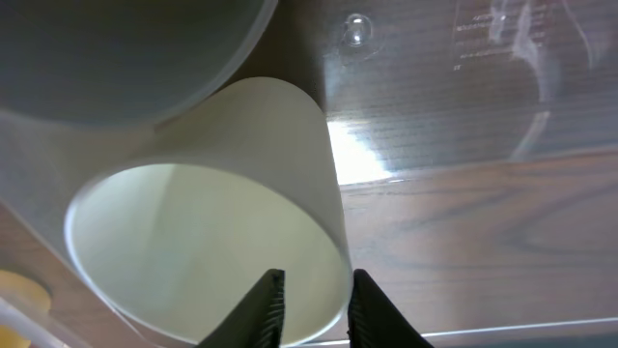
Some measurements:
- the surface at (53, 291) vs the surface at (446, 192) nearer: The surface at (446, 192)
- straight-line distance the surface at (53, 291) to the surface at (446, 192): 28.9 centimeters
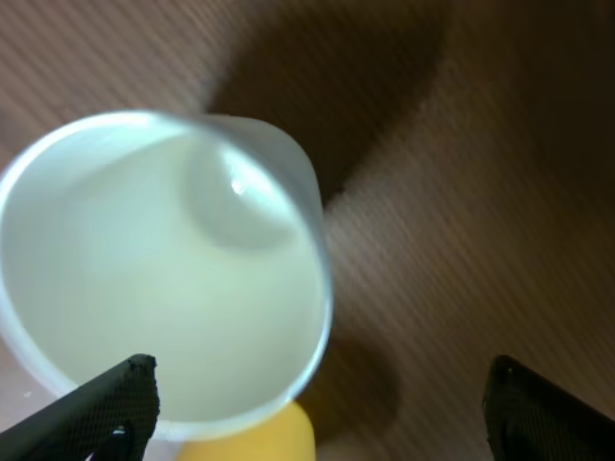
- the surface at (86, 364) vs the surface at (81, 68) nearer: The surface at (86, 364)
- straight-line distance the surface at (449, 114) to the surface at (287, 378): 10.7 centimeters
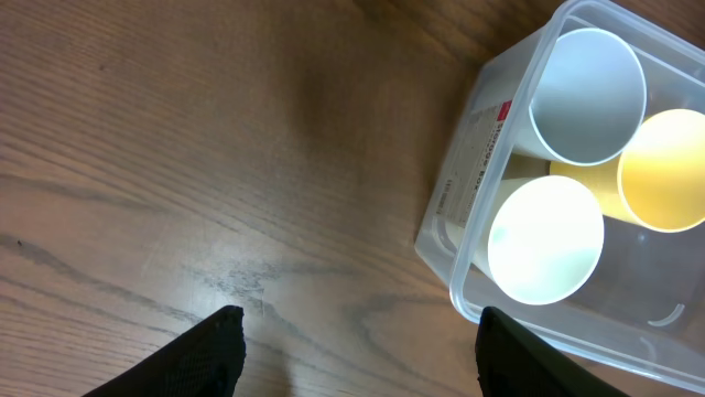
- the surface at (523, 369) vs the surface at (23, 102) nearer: The surface at (523, 369)
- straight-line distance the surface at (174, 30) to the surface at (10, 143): 12.9 centimeters
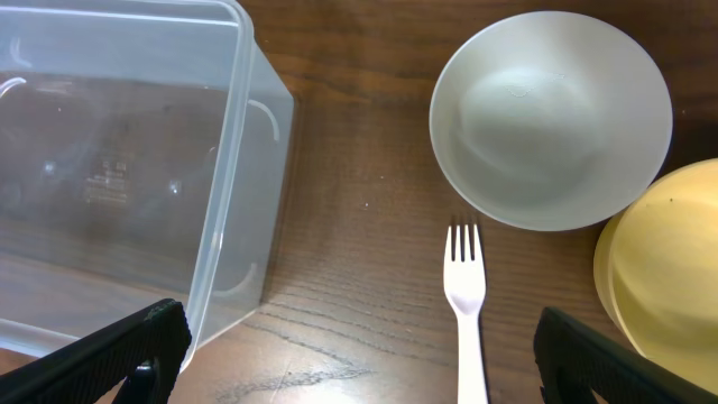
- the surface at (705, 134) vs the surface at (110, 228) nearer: The surface at (705, 134)
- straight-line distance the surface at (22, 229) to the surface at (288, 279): 23.2 centimeters
